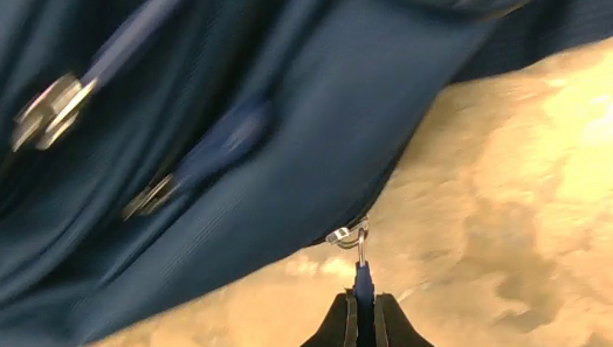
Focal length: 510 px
the spot at pixel (x=180, y=286) camera distance: 6 inches
the spot at pixel (x=604, y=108) camera distance: 6 inches
the spot at pixel (x=264, y=53) camera distance: 5 inches
the spot at pixel (x=144, y=134) camera distance: 6 inches
